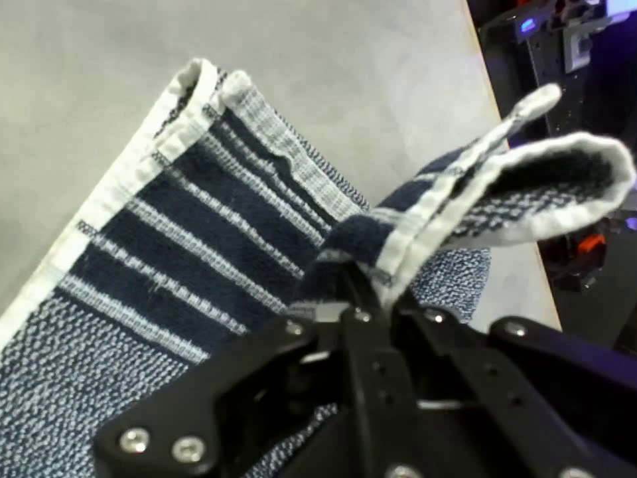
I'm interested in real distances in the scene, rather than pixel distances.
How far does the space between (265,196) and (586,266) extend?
0.41 meters

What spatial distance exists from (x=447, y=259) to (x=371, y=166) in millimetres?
82

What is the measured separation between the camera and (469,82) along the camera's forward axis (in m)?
0.34

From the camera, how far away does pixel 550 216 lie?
0.16m

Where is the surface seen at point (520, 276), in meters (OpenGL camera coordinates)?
(0.163, -0.030, -0.406)

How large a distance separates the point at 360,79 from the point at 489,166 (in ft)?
0.46

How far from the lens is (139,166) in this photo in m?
0.19

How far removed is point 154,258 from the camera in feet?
0.65

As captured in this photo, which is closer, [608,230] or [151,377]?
[151,377]

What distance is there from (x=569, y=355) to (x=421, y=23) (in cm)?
24.8

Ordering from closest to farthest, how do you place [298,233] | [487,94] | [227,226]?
[227,226], [298,233], [487,94]

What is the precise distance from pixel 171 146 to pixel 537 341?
0.14 meters

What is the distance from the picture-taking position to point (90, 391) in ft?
0.60

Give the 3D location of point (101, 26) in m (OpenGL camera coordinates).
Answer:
(-0.084, 0.083, -0.184)

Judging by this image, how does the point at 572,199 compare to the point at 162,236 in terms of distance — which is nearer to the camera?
the point at 572,199

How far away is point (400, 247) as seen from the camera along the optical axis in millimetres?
152

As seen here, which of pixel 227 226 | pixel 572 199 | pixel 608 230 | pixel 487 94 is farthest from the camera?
pixel 608 230

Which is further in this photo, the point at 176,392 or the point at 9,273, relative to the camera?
the point at 9,273

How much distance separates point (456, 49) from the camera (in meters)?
0.33

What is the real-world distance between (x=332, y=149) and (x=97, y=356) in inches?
6.12

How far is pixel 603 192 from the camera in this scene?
0.517 ft

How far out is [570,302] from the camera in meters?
0.53

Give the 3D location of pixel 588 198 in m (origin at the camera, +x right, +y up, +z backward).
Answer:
(0.084, 0.013, -0.158)
